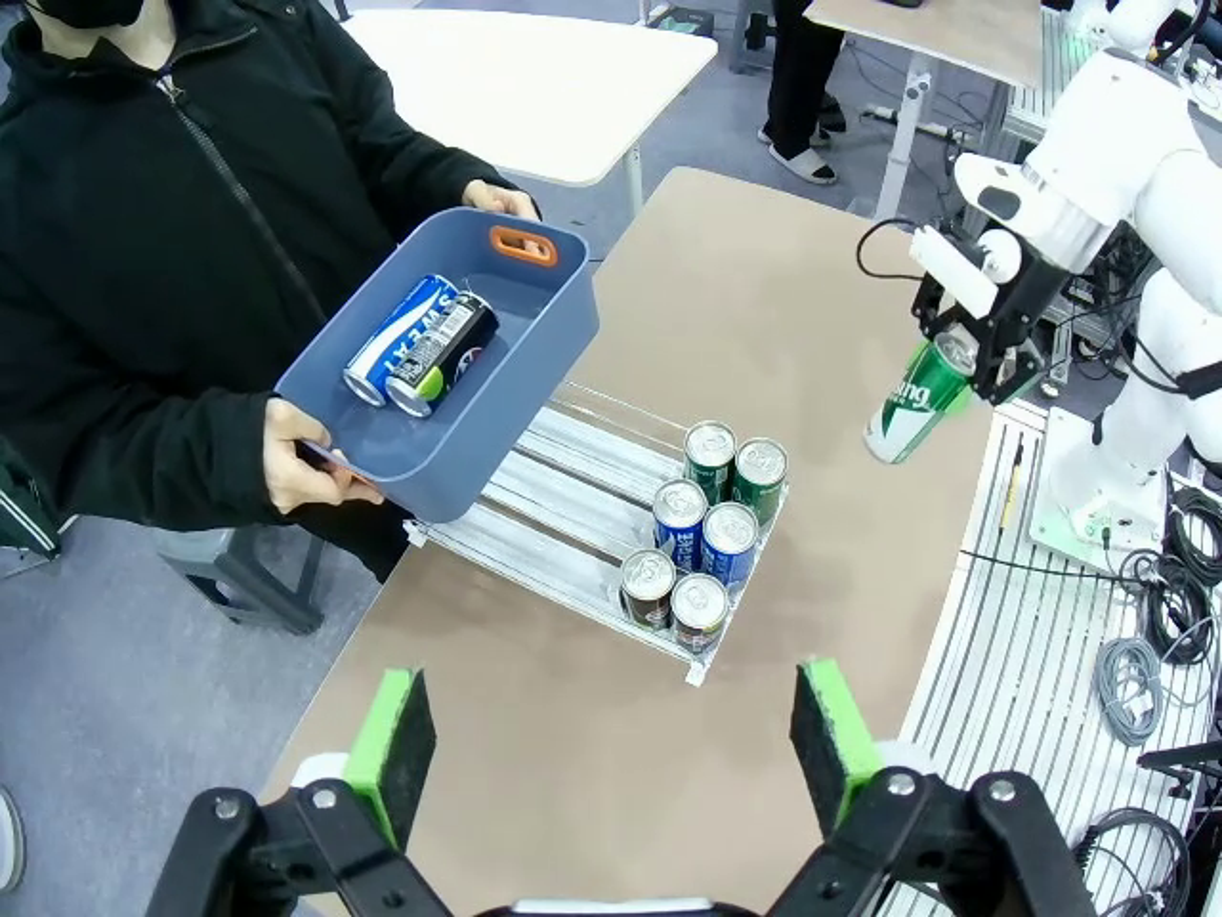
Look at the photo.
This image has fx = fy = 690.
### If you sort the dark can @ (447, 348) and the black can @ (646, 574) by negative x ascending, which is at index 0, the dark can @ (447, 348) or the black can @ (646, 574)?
The black can

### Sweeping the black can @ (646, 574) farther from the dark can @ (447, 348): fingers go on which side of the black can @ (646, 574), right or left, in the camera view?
Left

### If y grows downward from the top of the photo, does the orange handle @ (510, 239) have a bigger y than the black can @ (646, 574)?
No

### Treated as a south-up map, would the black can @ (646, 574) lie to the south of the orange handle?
No

